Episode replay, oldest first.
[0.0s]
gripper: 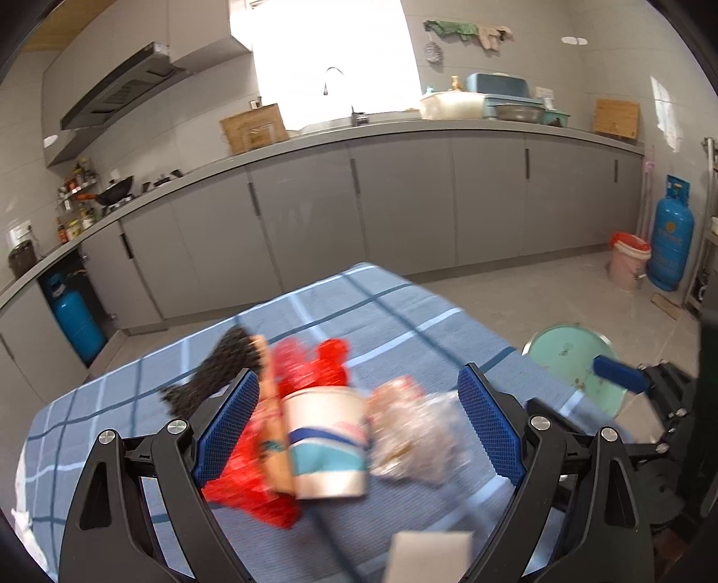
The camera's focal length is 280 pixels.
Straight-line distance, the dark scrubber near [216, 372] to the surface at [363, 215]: 1.020 meters.
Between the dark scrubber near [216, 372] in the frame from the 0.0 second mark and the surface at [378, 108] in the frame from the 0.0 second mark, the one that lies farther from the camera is the surface at [378, 108] in the frame from the 0.0 second mark.
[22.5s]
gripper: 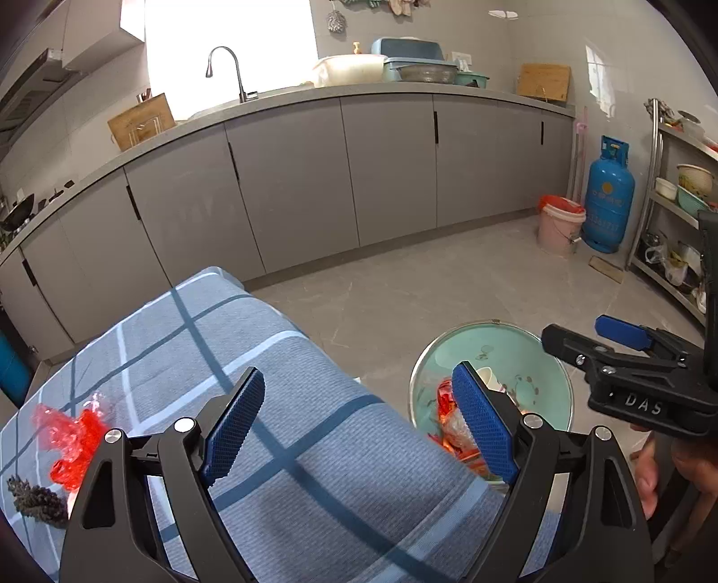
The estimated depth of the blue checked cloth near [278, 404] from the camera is 0.196 meters.
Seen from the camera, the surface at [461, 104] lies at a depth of 0.951 meters.
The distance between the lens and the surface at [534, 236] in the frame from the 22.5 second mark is 1.305 meters.
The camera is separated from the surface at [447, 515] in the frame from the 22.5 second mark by 0.115 meters.
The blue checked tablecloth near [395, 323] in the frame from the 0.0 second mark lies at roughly 0.374 meters from the camera.
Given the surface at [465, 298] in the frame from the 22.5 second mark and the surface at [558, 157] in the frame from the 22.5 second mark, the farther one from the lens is the surface at [558, 157] in the frame from the 22.5 second mark.
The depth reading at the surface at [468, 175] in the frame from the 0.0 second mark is 1.057 meters.
